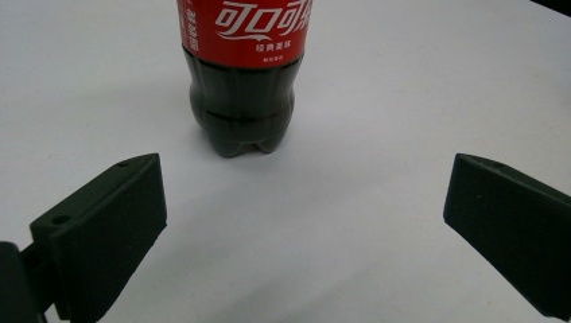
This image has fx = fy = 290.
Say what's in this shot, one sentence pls A cola bottle with a red label stands on a white surface, with two dark gripper fingers in the foreground.
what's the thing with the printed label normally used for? It holds a soft drink for someone to drink.
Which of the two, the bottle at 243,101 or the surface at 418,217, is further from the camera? The surface at 418,217.
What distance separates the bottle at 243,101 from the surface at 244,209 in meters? 0.057 m.
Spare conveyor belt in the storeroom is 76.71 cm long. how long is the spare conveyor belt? 76.71 cm
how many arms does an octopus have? Eight
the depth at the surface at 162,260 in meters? 0.135 m.
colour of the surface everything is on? White
